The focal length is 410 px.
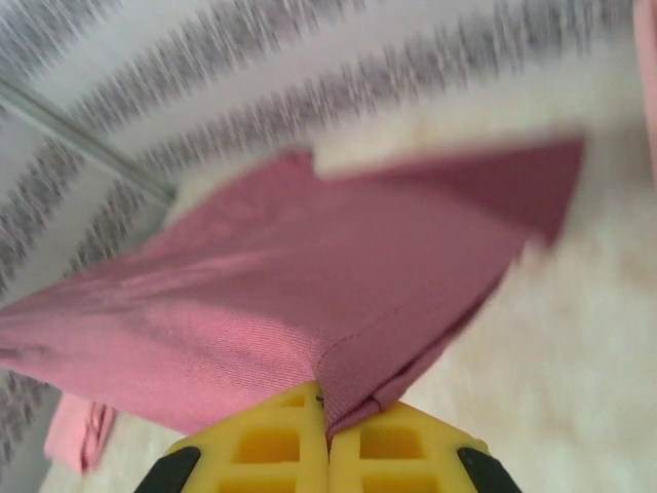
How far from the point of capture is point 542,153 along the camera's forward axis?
0.382m

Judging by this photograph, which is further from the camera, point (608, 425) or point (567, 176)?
point (567, 176)

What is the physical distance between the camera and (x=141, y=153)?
2.594 ft

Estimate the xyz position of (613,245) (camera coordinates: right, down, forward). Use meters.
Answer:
(0.228, -0.004, 0.319)

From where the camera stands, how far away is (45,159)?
71.9cm

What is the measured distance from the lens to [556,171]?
0.365 meters

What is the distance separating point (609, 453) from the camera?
263 millimetres

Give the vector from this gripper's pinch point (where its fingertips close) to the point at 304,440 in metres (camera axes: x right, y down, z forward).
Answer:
(-0.005, -0.004, -0.027)

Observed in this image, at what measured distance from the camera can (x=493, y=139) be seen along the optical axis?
0.437 metres

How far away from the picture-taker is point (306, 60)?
486 millimetres

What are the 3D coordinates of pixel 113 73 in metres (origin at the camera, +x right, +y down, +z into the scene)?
(-0.321, -0.265, 0.596)

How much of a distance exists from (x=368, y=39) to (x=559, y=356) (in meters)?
0.365

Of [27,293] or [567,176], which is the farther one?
[27,293]

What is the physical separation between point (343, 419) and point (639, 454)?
0.935 ft

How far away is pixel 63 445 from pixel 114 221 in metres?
0.410

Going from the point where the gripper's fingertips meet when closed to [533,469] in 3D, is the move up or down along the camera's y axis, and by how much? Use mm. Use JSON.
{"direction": "down", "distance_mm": 119}

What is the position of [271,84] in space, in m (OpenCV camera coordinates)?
(-0.076, -0.222, 0.538)

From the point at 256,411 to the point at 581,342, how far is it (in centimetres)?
30.6

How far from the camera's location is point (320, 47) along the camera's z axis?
464 mm

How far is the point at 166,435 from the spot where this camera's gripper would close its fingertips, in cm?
51.7

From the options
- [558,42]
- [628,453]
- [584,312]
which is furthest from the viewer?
[558,42]

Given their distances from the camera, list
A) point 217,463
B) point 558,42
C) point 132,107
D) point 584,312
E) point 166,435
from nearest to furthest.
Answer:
1. point 217,463
2. point 584,312
3. point 558,42
4. point 166,435
5. point 132,107

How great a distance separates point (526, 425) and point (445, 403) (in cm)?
6.4

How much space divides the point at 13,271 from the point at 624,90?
88.2 centimetres

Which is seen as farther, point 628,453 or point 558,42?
point 558,42

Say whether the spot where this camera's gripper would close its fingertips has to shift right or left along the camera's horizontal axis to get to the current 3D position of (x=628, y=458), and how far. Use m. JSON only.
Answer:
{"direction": "right", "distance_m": 0.192}

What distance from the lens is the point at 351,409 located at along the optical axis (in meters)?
0.076
